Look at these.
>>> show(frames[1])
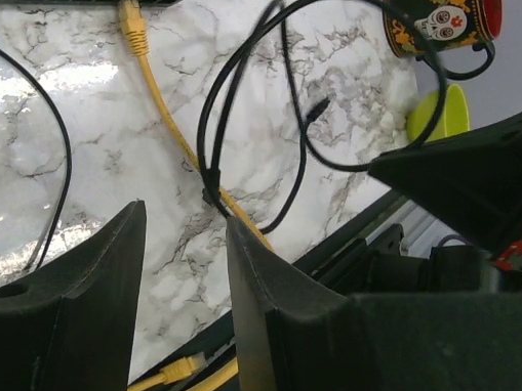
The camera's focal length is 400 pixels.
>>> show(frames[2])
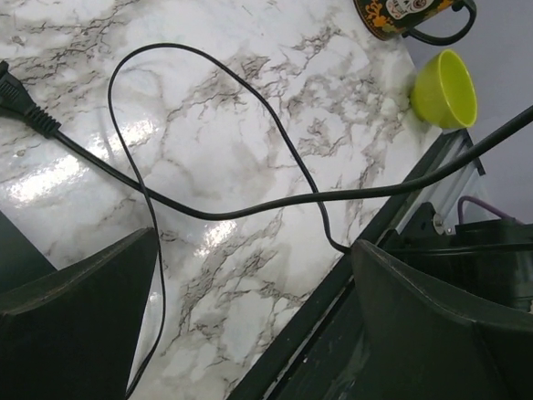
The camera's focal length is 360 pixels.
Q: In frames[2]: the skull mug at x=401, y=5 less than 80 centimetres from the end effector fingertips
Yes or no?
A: yes
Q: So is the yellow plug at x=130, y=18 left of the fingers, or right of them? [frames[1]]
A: left
